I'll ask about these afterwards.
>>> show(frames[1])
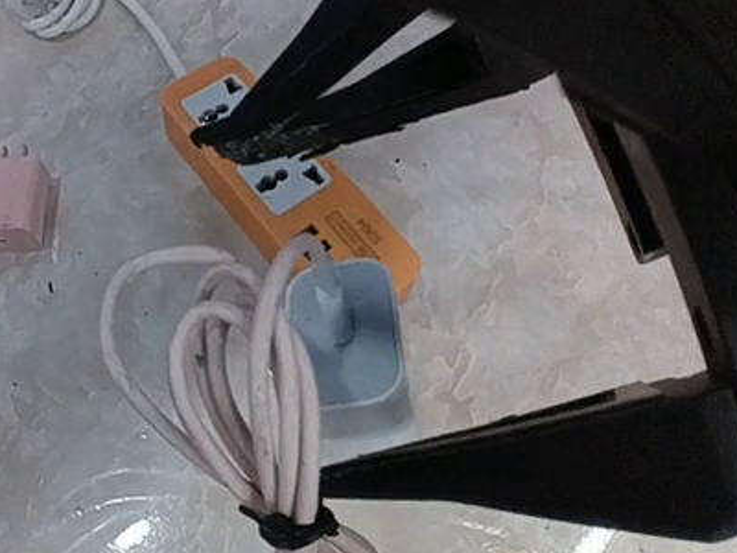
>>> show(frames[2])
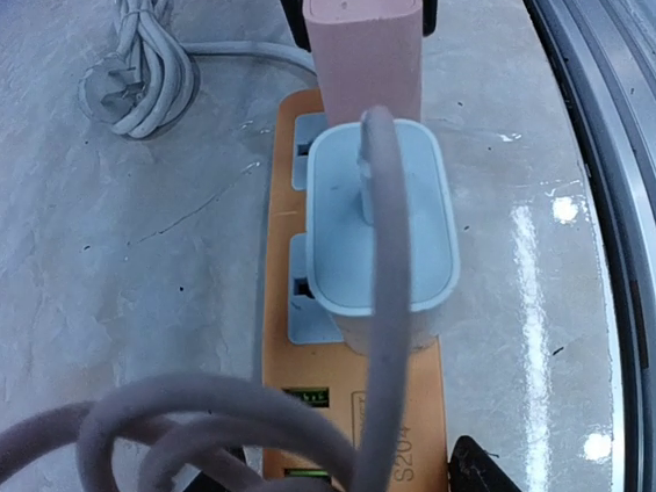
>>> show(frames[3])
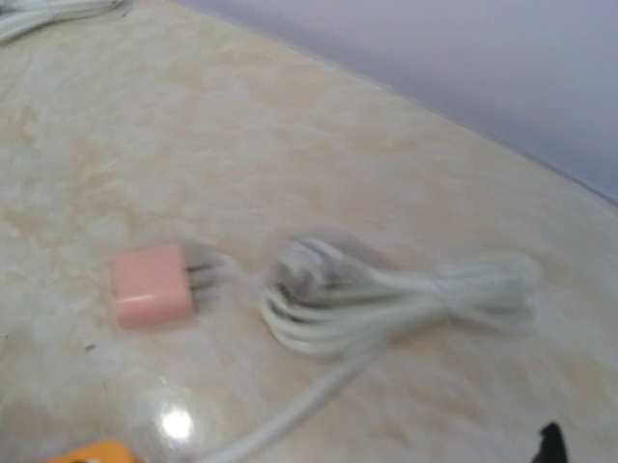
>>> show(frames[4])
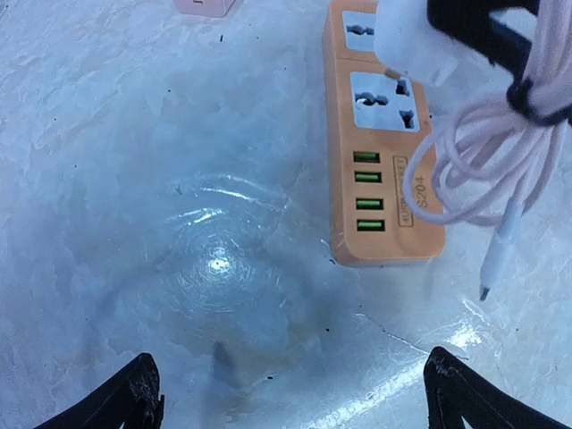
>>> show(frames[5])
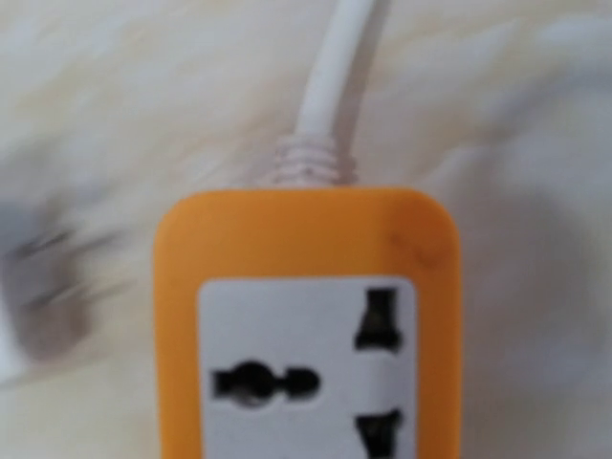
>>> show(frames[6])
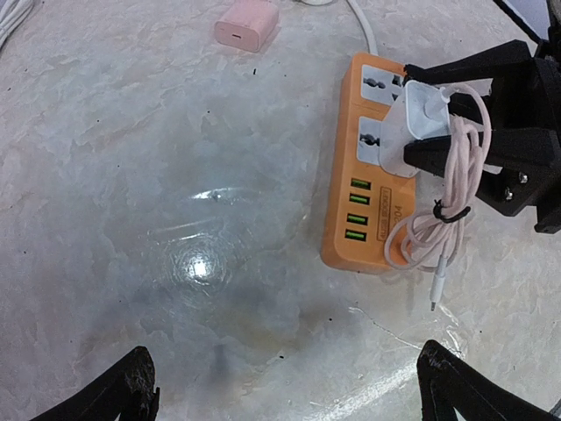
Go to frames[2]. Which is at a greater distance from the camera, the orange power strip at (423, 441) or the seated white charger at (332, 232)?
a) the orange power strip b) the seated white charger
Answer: a)
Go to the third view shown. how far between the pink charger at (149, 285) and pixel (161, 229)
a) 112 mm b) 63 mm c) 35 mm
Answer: b)
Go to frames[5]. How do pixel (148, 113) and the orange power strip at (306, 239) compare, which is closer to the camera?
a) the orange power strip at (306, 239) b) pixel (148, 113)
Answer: a)
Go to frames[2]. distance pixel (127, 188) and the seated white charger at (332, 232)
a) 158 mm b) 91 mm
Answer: a)
